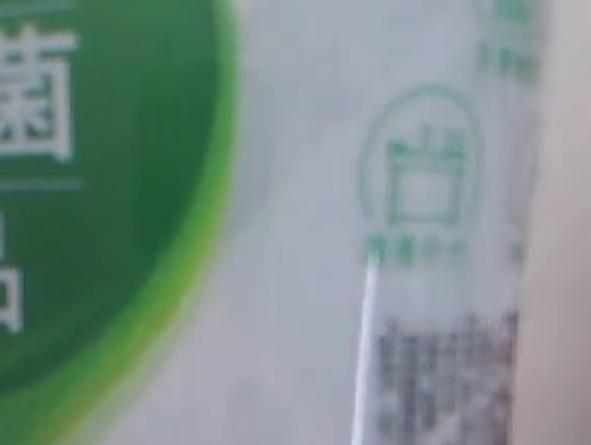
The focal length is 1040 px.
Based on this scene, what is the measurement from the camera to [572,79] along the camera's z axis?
9.41 inches

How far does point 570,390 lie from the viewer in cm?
22.7

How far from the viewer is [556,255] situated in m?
0.232

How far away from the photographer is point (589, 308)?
0.230 meters

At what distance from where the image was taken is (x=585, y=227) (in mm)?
233

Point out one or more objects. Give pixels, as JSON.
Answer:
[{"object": "bottle", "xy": [215, 314]}]

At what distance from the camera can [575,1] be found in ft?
0.793

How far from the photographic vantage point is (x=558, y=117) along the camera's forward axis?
0.780 feet

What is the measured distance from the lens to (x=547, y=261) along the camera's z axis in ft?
0.760
